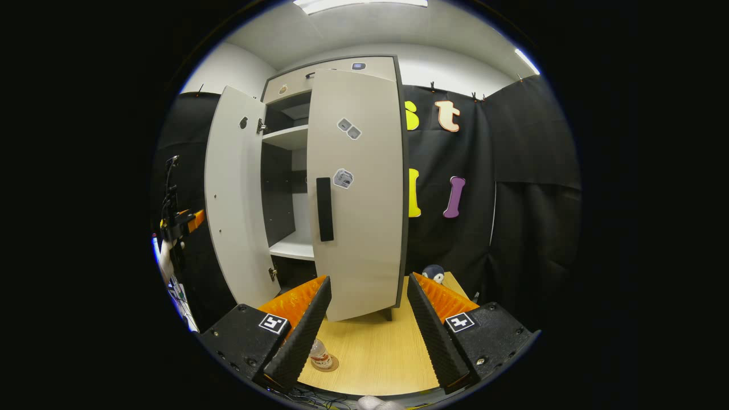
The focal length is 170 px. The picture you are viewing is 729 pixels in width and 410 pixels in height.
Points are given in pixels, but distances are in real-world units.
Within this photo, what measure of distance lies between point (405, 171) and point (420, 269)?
0.925 meters

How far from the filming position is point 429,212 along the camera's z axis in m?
1.014

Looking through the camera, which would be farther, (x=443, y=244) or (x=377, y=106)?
(x=443, y=244)

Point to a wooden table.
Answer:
(376, 347)

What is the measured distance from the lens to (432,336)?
7.0cm

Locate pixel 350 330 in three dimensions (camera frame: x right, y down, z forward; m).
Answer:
(-0.055, 0.491, 0.523)

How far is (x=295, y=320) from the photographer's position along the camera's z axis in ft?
0.254

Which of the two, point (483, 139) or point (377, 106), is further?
point (483, 139)

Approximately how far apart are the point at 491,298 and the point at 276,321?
1.521 meters

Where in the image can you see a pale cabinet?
(319, 188)

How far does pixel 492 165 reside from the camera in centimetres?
86.4

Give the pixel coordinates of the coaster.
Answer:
(334, 367)

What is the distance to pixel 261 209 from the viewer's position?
23.06 inches

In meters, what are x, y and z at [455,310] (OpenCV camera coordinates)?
(0.058, 0.066, 0.082)

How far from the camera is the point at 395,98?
364 mm

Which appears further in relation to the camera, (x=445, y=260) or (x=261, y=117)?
(x=445, y=260)

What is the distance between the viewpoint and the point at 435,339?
0.064m

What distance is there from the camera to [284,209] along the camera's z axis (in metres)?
0.756

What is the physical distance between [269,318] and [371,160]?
1.346 ft

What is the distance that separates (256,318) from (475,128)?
135.8 centimetres
